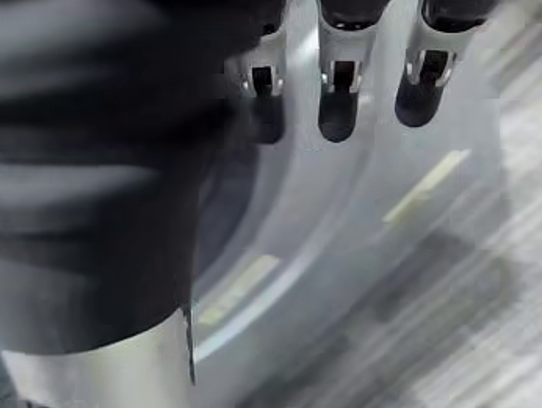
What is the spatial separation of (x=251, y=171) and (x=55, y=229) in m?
0.274

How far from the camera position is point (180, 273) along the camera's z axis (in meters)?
0.066

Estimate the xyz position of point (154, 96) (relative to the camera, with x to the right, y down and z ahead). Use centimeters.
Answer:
(-1.2, -1.1, 5.1)

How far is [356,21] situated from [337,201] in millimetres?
279

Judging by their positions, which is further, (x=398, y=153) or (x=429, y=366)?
(x=429, y=366)

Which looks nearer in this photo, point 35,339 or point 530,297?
point 35,339

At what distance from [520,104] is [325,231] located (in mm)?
326

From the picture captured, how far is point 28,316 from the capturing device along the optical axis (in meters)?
0.059

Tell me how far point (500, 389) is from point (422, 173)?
0.258 meters

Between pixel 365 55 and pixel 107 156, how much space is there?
10.6 centimetres

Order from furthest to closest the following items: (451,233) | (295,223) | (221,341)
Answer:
(451,233), (221,341), (295,223)

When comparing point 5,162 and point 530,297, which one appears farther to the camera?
point 530,297

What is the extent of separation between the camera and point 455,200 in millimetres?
539

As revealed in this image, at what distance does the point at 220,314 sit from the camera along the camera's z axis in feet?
1.394

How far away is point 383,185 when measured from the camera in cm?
41.9

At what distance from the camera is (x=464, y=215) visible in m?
0.563

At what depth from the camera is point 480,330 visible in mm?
519

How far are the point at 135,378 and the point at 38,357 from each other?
0.043ft

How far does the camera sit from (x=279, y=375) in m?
0.630

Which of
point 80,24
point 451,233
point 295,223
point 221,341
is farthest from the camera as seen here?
point 451,233

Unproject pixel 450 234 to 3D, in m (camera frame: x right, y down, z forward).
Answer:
(0.218, 0.037, 0.566)

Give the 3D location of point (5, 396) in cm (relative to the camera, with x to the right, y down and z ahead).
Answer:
(-20.3, 14.7, 35.9)

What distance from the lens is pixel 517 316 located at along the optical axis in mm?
504
